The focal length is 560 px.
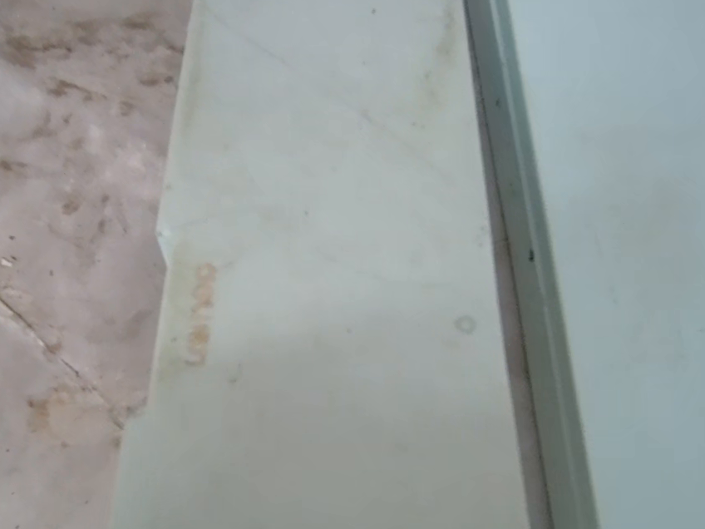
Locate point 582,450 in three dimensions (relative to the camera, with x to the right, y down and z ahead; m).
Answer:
(0.053, 0.041, 0.130)

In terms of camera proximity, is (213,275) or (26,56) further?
(26,56)

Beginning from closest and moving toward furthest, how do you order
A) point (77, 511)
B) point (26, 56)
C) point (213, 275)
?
point (213, 275), point (77, 511), point (26, 56)

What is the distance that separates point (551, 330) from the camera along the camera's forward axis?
140mm

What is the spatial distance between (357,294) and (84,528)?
10.2 centimetres

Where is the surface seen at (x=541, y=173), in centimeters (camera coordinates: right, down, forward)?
(4.5, -1.9, 14.2)

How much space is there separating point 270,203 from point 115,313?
70mm

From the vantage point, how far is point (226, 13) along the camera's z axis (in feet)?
0.42

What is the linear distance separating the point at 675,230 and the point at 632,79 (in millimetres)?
36

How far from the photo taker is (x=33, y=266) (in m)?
0.15

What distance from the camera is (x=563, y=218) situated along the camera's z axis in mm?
140

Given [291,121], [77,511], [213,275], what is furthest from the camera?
[77,511]

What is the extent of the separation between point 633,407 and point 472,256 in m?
0.06

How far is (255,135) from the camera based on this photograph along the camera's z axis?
113 millimetres

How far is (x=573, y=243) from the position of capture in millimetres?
138

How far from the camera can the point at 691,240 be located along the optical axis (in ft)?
0.46

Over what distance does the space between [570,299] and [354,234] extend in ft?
0.20

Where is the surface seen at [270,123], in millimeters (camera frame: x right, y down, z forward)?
(-17, -25, 115)

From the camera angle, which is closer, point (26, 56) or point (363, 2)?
point (363, 2)

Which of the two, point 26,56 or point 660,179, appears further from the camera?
point 26,56

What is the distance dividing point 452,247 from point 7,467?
0.13m

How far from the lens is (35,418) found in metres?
0.14

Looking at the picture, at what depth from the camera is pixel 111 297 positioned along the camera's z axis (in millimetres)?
150
